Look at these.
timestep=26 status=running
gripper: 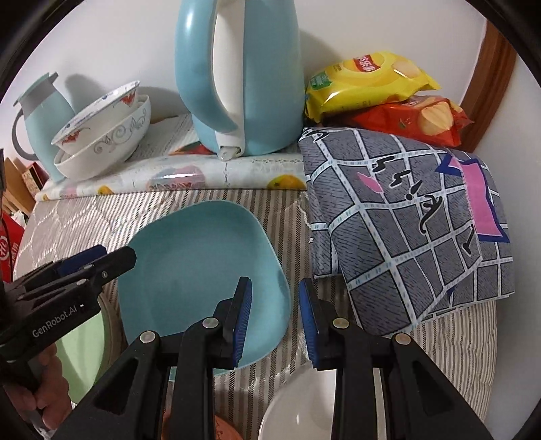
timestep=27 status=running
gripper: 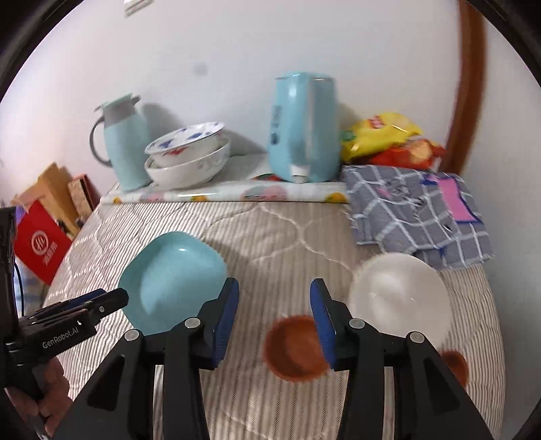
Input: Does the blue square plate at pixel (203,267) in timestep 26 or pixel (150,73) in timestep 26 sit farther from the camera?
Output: Pixel (150,73) in timestep 26.
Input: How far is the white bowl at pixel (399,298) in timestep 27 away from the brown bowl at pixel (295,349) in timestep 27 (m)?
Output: 0.13 metres.
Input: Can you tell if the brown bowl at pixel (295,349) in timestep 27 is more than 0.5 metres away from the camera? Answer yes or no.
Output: No.
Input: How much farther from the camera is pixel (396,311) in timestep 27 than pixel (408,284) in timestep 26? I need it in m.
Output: 0.10 metres.
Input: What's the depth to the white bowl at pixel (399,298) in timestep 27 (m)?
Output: 0.21 metres.
